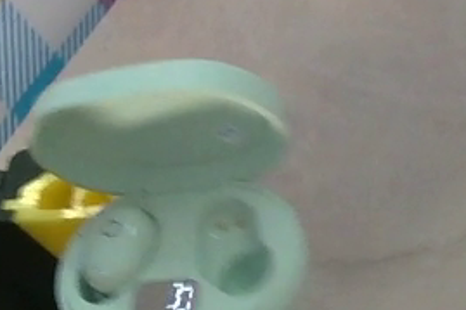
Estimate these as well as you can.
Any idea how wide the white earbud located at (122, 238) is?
roughly 2.1 cm
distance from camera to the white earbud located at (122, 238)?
roughly 15.7 cm
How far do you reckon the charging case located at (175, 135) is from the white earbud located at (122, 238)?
roughly 2.8 cm
